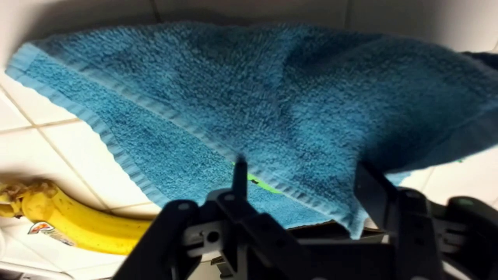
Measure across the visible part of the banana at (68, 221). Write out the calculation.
Physical span ~ 3.8 cm
Opposite edges: (61, 241), (77, 201)
Span in the image = sqrt((77 - 61)**2 + (241 - 201)**2) = 43 px
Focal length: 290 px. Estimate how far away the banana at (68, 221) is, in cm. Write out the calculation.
Depth = focal length * physical span / span in the image = 290 * 3.8 / 43 = 25.6 cm
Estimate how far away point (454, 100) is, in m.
0.128
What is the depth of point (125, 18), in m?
0.162
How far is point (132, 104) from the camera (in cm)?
17.9
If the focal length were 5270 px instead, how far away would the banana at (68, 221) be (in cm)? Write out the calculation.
Depth = focal length * physical span / span in the image = 5270 * 3.8 / 43 = 465.7 cm
